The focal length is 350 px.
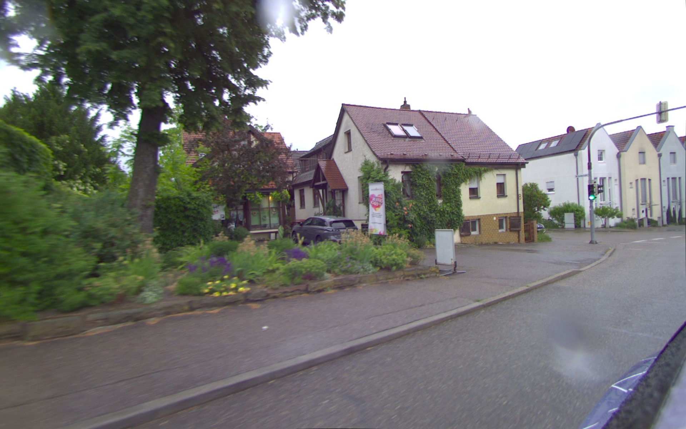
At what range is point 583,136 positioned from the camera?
3626 cm

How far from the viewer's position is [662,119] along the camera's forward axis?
16.9 m

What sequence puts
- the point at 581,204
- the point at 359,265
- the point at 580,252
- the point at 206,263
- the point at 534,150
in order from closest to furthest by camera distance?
the point at 206,263 < the point at 359,265 < the point at 580,252 < the point at 581,204 < the point at 534,150

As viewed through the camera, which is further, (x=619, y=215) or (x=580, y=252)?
(x=619, y=215)

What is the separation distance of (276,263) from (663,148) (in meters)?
47.7

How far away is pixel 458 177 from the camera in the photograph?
17.7 meters

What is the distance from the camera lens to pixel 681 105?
16.1 meters

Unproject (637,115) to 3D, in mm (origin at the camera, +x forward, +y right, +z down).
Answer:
(17285, 14604, -4456)

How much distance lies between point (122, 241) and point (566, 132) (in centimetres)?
4478

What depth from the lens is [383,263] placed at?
7.91m

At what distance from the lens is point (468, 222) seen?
60.2ft

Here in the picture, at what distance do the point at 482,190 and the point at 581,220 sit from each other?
22326mm

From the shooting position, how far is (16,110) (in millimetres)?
15034

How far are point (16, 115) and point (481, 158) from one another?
70.8 feet

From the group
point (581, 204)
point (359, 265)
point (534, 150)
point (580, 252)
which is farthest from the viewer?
point (534, 150)

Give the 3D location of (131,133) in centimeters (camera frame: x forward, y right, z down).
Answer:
(799, -466, -166)

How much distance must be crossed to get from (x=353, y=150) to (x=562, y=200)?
29.4 meters

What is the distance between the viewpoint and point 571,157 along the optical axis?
36070 mm

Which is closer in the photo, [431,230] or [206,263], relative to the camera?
[206,263]

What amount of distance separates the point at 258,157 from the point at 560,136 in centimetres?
3892

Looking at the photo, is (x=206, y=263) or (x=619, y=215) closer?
(x=206, y=263)

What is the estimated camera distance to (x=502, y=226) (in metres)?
19.6

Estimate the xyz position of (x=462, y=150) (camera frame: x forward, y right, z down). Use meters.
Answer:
(18.72, 6.55, -3.06)
